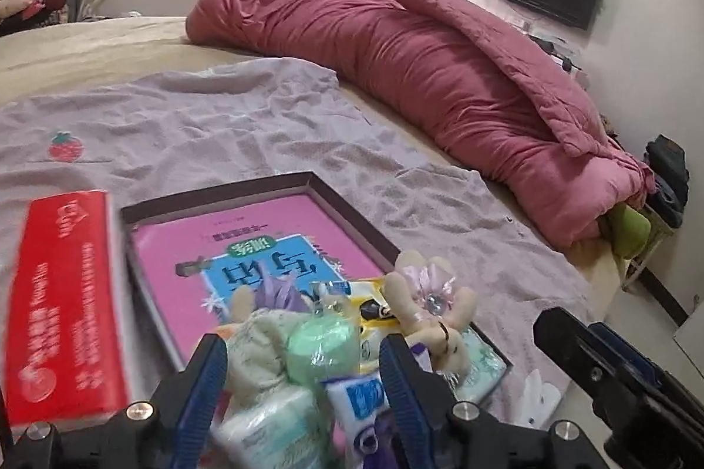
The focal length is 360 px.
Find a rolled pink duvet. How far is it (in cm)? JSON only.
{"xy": [428, 70], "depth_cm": 65.0}
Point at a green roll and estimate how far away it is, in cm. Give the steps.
Location: (323, 346)
Endpoints: (285, 366), (357, 333)
Size in the image = √((357 − 285)² + (366 − 333)²) = 79 px
Physical size ≈ 4.4 cm
Depth = focal length × physical size ÷ size in the image = 360 × 4.4 ÷ 79 = 20.1 cm
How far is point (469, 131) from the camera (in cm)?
59.3
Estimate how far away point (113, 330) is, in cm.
16.4
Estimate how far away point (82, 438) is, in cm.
6.7
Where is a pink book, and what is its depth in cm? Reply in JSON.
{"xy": [229, 246], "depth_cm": 33.7}
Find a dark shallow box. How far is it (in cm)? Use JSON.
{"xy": [346, 211], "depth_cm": 38.9}
